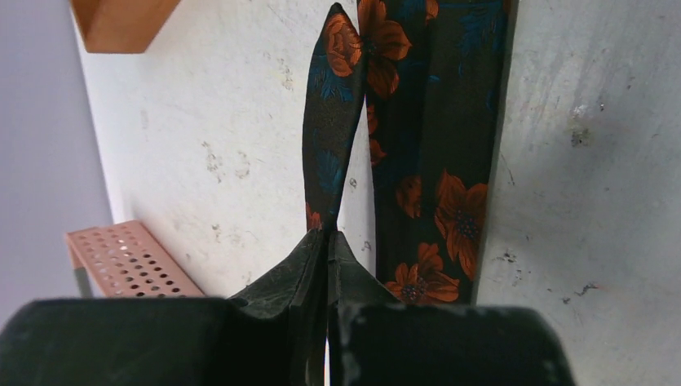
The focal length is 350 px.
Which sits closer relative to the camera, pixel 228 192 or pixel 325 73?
pixel 325 73

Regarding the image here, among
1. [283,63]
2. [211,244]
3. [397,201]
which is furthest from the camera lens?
[211,244]

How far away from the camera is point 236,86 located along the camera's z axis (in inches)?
9.86

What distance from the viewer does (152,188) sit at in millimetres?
425

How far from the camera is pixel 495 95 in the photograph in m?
0.131

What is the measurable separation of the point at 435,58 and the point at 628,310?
116 millimetres

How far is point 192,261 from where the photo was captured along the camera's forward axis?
0.396 meters

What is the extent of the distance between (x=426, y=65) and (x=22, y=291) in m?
0.693

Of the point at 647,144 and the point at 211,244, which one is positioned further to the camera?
the point at 211,244

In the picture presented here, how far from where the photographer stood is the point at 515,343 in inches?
1.21

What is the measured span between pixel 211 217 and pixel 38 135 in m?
0.355

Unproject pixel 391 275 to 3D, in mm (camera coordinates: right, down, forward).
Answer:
(27, 44, 190)

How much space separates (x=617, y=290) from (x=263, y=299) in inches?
4.91

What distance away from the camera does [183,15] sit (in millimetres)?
276

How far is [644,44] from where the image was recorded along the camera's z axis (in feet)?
0.340

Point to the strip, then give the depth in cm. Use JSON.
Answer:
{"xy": [437, 160], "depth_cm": 15.3}

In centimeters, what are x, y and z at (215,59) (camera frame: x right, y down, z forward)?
(-9.2, -9.8, 26.0)

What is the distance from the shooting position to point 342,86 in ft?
0.440
